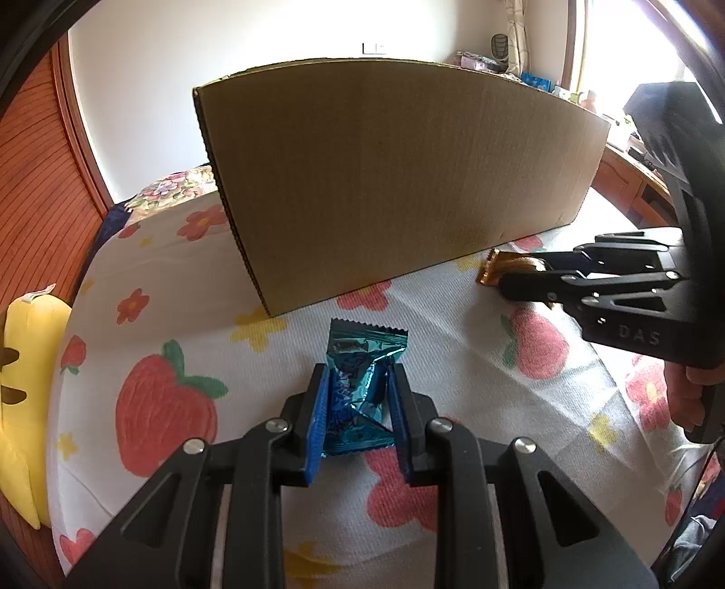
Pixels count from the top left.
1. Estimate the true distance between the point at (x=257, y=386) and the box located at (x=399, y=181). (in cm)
I get 11.7 centimetres.
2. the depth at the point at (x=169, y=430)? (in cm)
Roughly 10.6 centimetres from the viewpoint.
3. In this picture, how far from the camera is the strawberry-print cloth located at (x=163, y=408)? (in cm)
Depth: 11.3 centimetres.
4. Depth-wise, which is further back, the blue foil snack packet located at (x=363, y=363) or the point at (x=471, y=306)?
The point at (x=471, y=306) is the farther one.
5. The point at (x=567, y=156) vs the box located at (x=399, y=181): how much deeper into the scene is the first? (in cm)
by 2.6 centimetres
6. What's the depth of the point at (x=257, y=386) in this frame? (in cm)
Depth: 12.6 centimetres.
